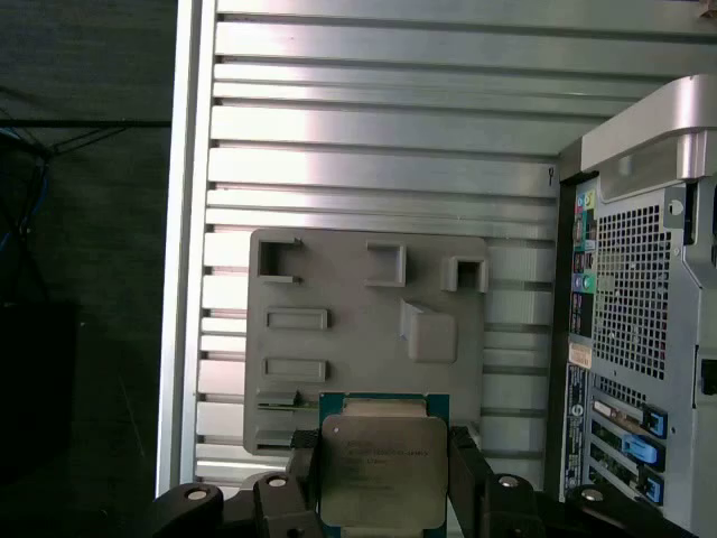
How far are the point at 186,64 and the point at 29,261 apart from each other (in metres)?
1.16

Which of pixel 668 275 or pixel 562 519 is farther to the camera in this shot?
pixel 668 275

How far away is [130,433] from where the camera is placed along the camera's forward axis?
1271 mm

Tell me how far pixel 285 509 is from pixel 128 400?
137.5cm

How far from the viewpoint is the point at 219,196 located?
419 mm

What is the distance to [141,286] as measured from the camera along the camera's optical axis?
1.27 m

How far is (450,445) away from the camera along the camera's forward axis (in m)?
0.15

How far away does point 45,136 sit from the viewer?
120.3 cm

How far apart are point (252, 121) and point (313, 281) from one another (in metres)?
0.16

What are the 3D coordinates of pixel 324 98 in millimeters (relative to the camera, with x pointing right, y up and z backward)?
(-30, 165, -417)

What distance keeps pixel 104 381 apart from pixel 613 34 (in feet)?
4.59

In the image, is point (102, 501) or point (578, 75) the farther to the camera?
point (102, 501)

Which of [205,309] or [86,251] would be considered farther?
[86,251]

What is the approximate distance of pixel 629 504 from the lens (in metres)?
0.10

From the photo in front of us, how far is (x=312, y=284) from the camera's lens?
41.0 centimetres

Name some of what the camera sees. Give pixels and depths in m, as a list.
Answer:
- part holder (364, 330): 0.410 m
- cpu (381, 472): 0.150 m
- grey fixture plate (337, 291): 0.410 m

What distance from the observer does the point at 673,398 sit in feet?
0.85

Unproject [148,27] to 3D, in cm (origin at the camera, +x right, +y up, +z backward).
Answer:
(-60.9, 72.2, -128.9)
